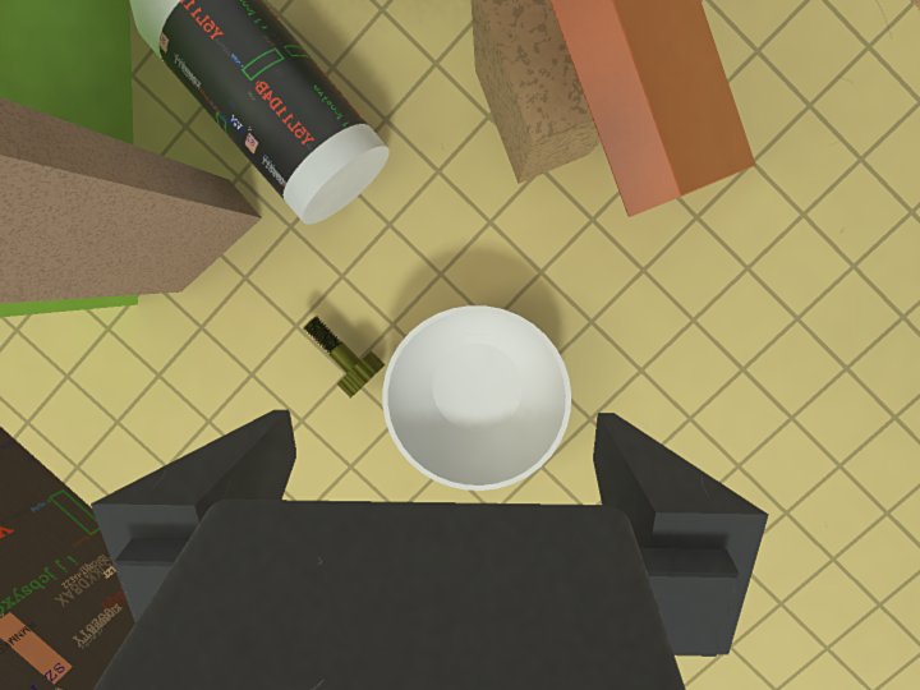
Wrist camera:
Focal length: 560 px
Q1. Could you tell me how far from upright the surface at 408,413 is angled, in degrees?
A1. 31

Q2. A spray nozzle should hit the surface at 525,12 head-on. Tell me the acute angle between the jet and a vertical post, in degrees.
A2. 0

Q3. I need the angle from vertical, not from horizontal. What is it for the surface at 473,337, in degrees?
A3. 52

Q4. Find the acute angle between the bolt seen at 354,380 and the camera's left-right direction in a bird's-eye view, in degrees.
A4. 46

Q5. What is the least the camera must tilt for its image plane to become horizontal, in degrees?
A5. 8

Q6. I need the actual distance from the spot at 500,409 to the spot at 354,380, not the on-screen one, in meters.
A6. 0.091

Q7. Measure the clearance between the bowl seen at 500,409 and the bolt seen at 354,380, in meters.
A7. 0.010

